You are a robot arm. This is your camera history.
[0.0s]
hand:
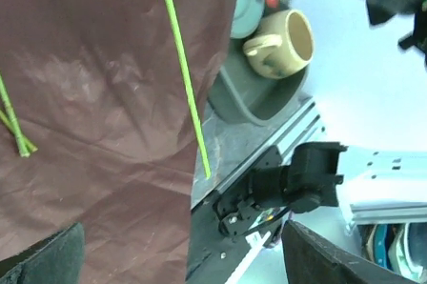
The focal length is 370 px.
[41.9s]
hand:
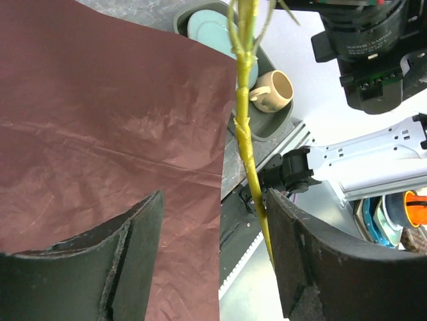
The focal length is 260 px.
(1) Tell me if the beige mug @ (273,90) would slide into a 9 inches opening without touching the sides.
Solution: yes
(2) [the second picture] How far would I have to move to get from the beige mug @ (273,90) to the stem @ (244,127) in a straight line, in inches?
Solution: 22.0 inches
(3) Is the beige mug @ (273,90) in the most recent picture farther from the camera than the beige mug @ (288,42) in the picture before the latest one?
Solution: yes
